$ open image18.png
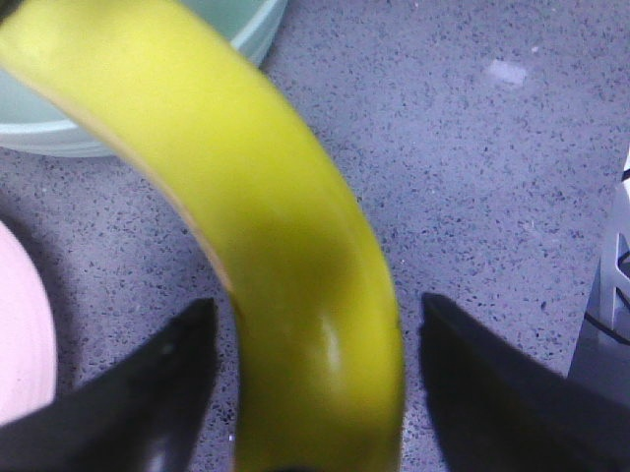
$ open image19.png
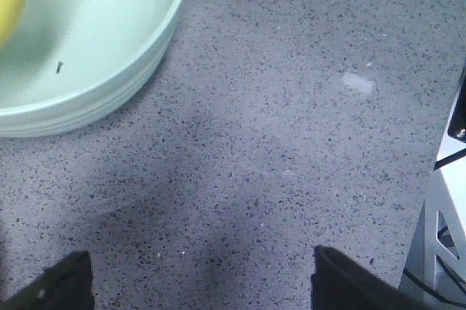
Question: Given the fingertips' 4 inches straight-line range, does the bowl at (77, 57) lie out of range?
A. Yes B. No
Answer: A

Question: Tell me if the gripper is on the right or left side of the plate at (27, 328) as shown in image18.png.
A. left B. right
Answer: B

